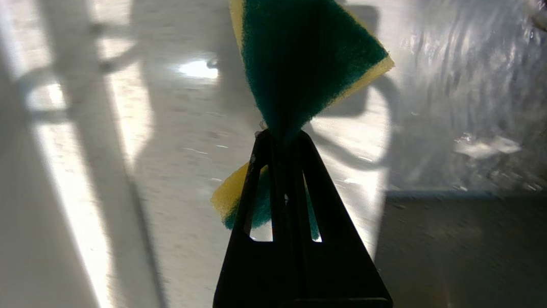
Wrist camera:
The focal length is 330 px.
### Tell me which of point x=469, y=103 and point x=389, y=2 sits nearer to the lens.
Point x=389, y=2

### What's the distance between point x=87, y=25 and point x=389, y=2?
0.137 meters

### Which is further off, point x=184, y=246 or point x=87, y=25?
Point x=184, y=246

